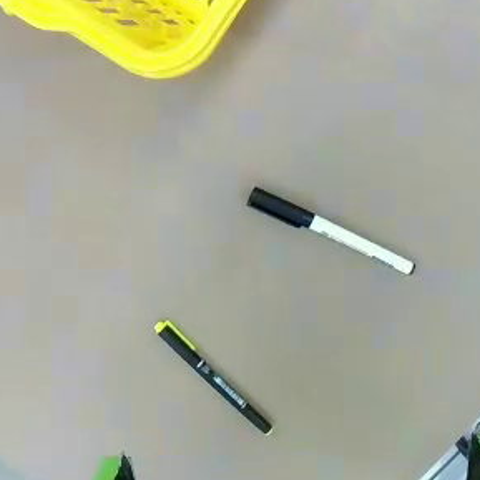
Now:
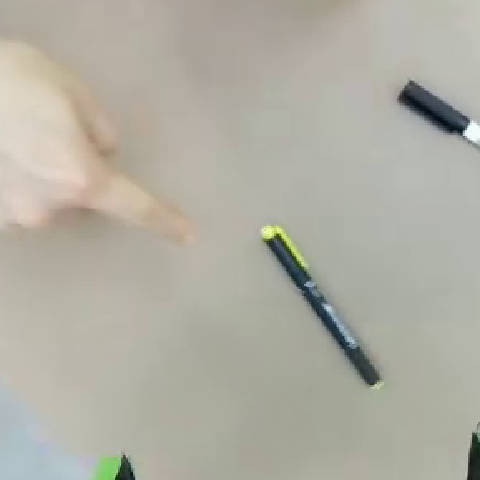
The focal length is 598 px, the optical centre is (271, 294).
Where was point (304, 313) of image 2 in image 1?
[199, 384]
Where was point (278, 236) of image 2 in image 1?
[167, 328]
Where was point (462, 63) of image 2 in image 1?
[303, 159]
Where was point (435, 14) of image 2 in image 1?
[274, 115]
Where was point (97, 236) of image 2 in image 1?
[32, 341]
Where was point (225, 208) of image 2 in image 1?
[123, 311]
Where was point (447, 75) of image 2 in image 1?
[290, 173]
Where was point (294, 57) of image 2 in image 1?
[154, 178]
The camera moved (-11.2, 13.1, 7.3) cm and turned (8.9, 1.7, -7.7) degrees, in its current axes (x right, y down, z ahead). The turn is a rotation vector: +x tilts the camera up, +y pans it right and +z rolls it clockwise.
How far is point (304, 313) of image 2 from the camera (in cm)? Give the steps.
Match in image 1: (199, 384)
Lens distortion: small
With the camera's turn undone = (199, 384) rotated by (-8.9, -1.7, 7.7) degrees = (160, 470)
Parallax in y = 470 - 313 = 157 px
Pixels from centre = 470 - 294 = 176 px
Depth = (focal length · move down - pixels from centre · move ahead) / parallax = (598 · 13.1 - 176 · 7.3) / 157 = (7833.8 - 1284.8) / 157 = 6549 / 157 = 41.7 cm
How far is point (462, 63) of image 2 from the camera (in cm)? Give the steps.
Match in image 1: (303, 159)
Lens distortion: too large to triangulate
Estimated depth ≈ 38.0 cm
